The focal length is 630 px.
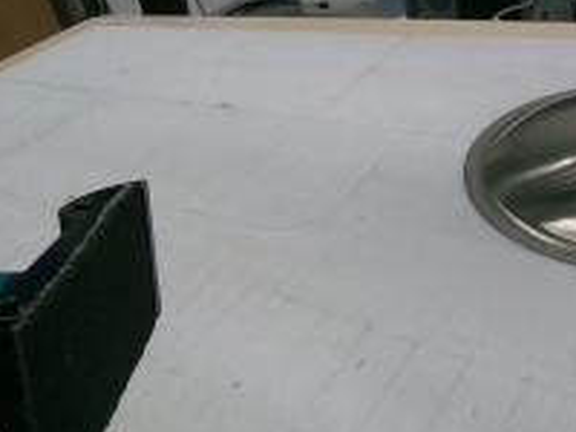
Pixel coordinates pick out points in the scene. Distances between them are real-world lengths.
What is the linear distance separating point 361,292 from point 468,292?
0.041m

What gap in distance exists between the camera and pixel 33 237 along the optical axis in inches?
13.53

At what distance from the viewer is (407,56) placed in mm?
418

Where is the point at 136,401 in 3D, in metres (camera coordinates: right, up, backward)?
(-0.053, -0.066, -0.228)

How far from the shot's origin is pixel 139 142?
41.0cm

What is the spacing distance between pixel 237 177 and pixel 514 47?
0.650ft

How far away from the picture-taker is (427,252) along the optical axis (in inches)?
9.97

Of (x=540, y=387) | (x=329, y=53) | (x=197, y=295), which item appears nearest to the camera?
(x=540, y=387)

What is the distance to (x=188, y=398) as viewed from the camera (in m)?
0.223

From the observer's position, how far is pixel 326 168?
12.83 inches

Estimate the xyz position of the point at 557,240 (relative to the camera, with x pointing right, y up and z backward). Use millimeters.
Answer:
(103, -9, -234)

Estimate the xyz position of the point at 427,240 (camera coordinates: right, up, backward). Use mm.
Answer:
(58, -10, -259)

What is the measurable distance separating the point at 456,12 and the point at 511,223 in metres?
1.458

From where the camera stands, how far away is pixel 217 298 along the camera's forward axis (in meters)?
0.263

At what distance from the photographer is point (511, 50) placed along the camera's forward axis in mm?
387

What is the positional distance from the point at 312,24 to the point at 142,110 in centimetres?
16.7

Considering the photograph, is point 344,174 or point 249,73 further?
point 249,73

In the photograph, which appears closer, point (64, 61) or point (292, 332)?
point (292, 332)

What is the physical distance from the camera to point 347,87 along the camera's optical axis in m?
0.402

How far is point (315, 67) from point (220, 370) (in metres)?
0.270

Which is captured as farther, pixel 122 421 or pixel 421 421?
pixel 122 421

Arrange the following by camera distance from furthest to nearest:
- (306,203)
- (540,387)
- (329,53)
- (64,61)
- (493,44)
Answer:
(64,61) > (329,53) > (493,44) > (306,203) > (540,387)

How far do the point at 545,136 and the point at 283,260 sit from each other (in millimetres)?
137
